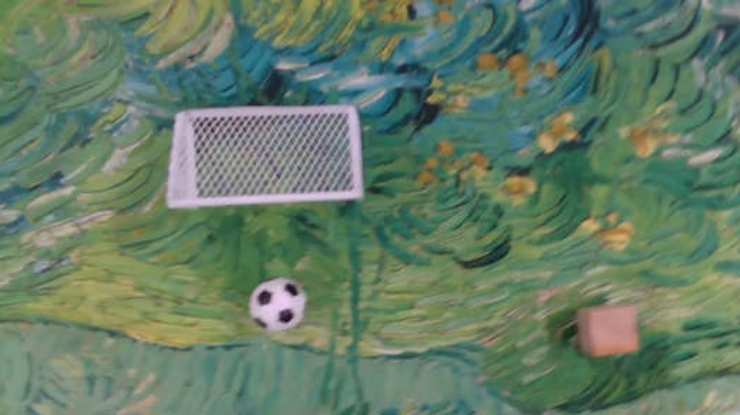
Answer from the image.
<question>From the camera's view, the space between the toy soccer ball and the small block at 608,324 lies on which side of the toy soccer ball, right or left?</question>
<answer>Right.</answer>
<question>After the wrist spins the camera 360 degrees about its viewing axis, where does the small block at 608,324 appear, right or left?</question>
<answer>Right.</answer>
